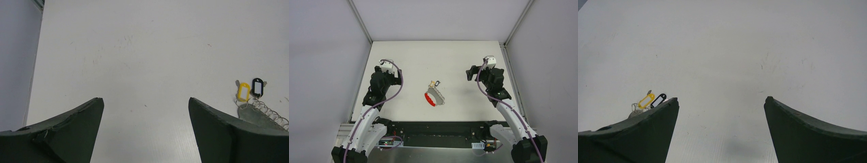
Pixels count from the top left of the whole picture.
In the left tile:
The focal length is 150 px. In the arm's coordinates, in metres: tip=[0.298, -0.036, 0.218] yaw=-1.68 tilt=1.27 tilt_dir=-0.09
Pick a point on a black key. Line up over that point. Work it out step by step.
Black key: at (257, 87)
Going straight down, the gripper lands at: (151, 124)
Error right in the image: about 0.237 m
Error up in the image: about 0.076 m
Image right, in the arm's axes = (cos(yaw), sin(yaw)) = (cos(-1.68), sin(-1.68)) = (-0.109, -0.994)
Image up, in the arm's axes = (-sin(yaw), cos(yaw)) = (0.994, -0.109)
Move = error right * image right + error up * image up = 0.237 * (-0.109, -0.994) + 0.076 * (0.994, -0.109) = (0.050, -0.244) m
Goal = tip + move = (0.298, -0.036) + (0.050, -0.244) = (0.348, -0.280) m
Length of the move = sqrt(0.050^2 + (-0.244)^2) = 0.249 m
Lined up before the move (within 0.02 m)? 0.249 >= 0.02, so no
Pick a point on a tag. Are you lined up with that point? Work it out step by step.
Tag: at (243, 91)
Going straight down, the gripper lands at: (151, 124)
Error right in the image: about 0.205 m
Error up in the image: about 0.067 m
Image right, in the arm's axes = (cos(yaw), sin(yaw)) = (cos(-1.68), sin(-1.68)) = (-0.109, -0.994)
Image up, in the arm's axes = (-sin(yaw), cos(yaw)) = (0.994, -0.109)
Move = error right * image right + error up * image up = 0.205 * (-0.109, -0.994) + 0.067 * (0.994, -0.109) = (0.044, -0.211) m
Goal = tip + move = (0.298, -0.036) + (0.044, -0.211) = (0.342, -0.247) m
Length of the move = sqrt(0.044^2 + (-0.211)^2) = 0.216 m
Lined up (within 0.02 m)? 0.216 >= 0.02, so no
